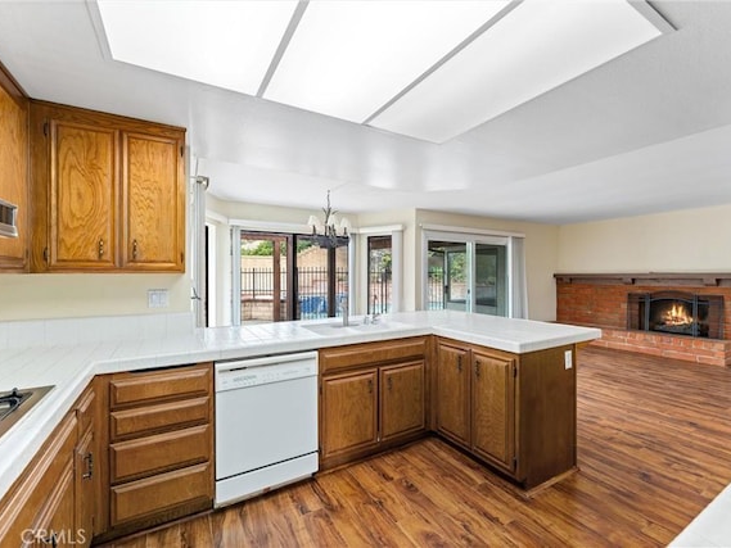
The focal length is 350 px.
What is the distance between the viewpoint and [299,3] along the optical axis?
114cm

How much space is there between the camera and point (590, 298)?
6748 millimetres

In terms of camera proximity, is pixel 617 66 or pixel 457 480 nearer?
pixel 617 66

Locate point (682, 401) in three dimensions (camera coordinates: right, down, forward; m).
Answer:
(3.20, 1.28, 3.54)

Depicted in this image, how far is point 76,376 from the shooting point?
4.66 ft

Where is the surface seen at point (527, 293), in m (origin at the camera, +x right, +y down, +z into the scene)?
(3.12, 0.37, 6.74)

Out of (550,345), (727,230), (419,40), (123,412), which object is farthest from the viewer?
(727,230)

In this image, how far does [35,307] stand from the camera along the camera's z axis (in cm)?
200

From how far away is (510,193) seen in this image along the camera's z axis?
14.0 feet

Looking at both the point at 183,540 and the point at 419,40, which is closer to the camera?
the point at 419,40

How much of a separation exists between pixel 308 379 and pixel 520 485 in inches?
56.9

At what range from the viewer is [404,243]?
5.57 metres

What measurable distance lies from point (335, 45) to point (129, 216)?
155 centimetres

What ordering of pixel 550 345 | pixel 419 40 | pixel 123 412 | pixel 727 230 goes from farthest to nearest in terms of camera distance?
pixel 727 230 > pixel 550 345 > pixel 123 412 > pixel 419 40

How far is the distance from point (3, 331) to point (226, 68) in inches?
74.2

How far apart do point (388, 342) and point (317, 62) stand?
1785 millimetres

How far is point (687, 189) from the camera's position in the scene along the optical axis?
4.12 metres

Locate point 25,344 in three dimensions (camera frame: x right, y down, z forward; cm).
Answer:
(-192, 40, 194)

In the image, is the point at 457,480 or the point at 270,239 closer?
the point at 457,480

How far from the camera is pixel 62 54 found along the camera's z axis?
4.73ft

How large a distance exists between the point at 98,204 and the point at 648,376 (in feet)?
19.1

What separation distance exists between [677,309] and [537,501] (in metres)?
5.63

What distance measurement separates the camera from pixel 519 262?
6.57 metres
